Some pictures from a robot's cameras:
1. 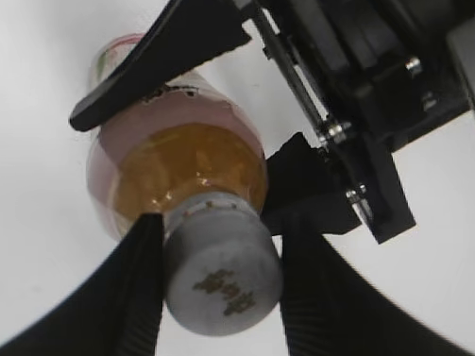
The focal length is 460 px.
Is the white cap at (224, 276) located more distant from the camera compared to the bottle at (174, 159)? no
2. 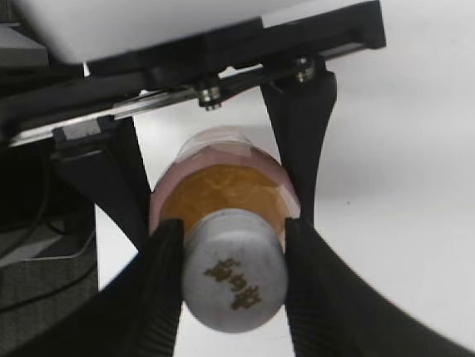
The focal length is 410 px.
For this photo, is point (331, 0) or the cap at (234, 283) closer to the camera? cap at (234, 283)
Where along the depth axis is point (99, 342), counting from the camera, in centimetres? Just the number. 6.6
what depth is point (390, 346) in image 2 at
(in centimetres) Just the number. 6.4
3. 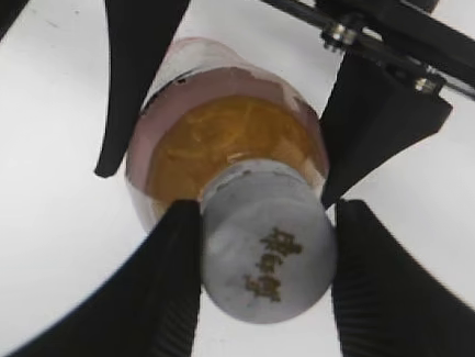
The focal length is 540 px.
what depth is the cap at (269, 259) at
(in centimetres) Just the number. 11.1
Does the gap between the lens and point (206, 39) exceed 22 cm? yes
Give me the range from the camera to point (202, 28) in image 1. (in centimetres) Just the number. 14.1
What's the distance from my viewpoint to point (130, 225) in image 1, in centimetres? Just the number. 14.1
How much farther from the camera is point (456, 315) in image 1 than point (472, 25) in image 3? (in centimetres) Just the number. 14.5
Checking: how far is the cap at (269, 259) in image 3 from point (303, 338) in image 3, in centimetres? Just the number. 28.2
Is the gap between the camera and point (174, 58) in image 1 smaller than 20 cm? yes
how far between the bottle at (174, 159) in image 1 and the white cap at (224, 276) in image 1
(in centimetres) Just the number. 4.4
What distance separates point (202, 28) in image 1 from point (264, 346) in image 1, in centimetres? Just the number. 34.1
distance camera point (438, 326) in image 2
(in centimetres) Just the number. 35.1
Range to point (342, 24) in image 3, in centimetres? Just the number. 13.8
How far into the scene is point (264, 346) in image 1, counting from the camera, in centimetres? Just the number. 41.9
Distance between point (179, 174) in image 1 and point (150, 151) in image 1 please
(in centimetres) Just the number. 1.2
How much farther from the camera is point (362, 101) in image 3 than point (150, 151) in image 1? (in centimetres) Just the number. 3.7
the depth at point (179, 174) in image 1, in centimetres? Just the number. 13.7
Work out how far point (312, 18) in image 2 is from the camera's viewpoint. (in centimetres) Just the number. 15.2
